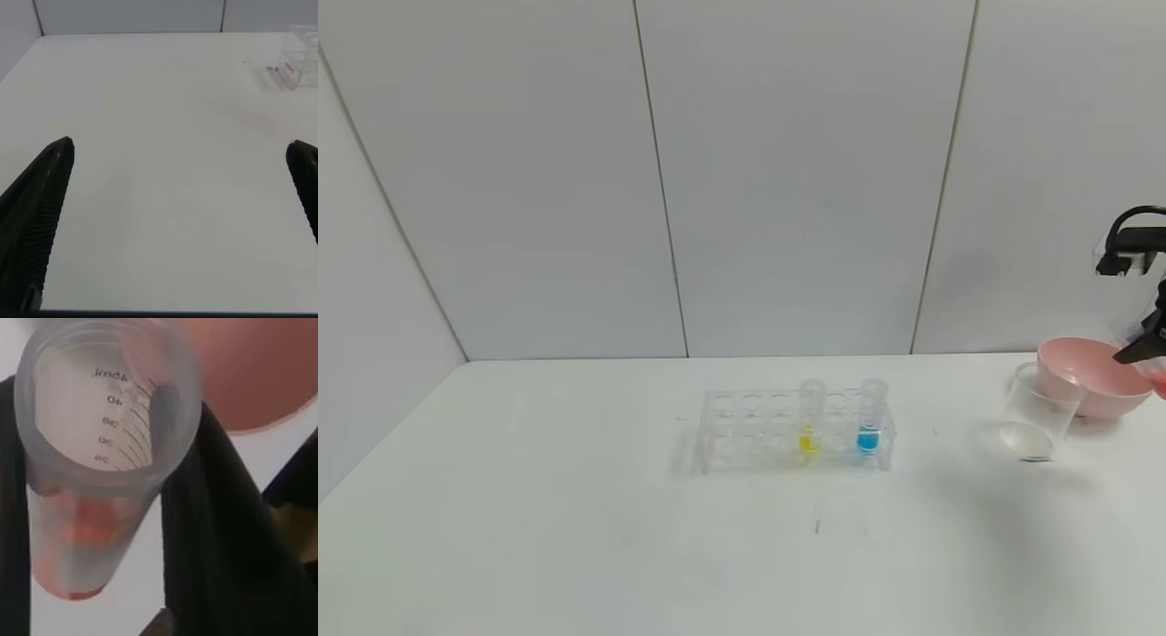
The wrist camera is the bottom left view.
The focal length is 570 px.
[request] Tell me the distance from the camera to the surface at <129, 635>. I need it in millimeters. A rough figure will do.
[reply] roughly 396 millimeters
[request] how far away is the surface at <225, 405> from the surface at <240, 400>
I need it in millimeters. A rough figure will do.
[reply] roughly 10 millimeters
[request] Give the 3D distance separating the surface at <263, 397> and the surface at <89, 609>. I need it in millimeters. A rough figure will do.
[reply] roughly 173 millimeters
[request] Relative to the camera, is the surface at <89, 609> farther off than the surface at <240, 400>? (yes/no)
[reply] yes
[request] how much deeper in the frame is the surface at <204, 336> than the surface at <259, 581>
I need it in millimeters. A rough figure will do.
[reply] roughly 244 millimeters
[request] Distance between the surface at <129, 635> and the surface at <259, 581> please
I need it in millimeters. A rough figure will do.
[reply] roughly 329 millimeters
